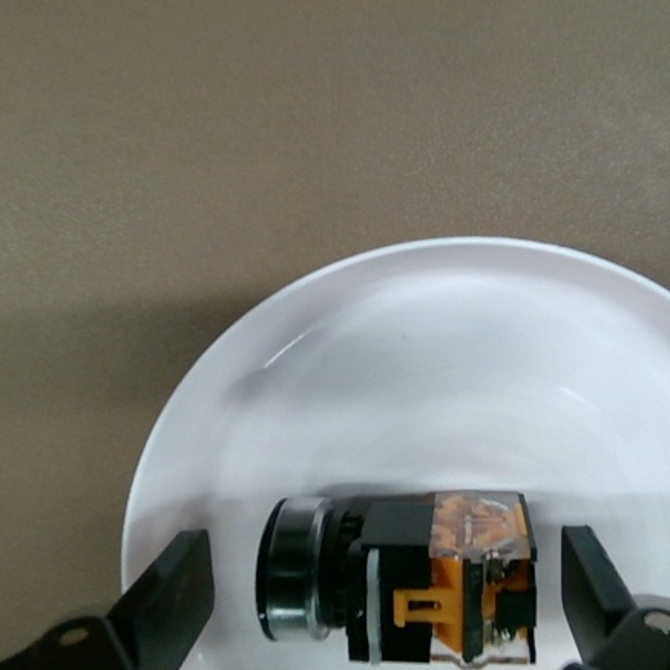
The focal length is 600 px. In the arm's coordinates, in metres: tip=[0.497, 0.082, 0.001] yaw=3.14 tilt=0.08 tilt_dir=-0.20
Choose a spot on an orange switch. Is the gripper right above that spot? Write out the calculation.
Orange switch: at (405, 578)
Going straight down, the gripper lands at: (385, 538)
Offset right in the picture: about 0.008 m
Offset up in the picture: about 0.004 m
Picture right, in the arm's axes = (cos(yaw), sin(yaw)) = (cos(3.14), sin(3.14)) = (-1.000, 0.002)
Picture up, in the arm's axes = (-sin(yaw), cos(yaw)) = (-0.002, -1.000)
Move = offset right * picture right + offset up * picture up = 0.008 * (-1.000, 0.002) + 0.004 * (-0.002, -1.000) = (-0.008, -0.004) m
Goal = tip + move = (0.497, 0.082) + (-0.008, -0.004) = (0.489, 0.078) m
Distance to move = sqrt((-0.008)^2 + (-0.004)^2) = 0.009 m
Lined up (within 0.02 m)? 0.009 < 0.02, so yes
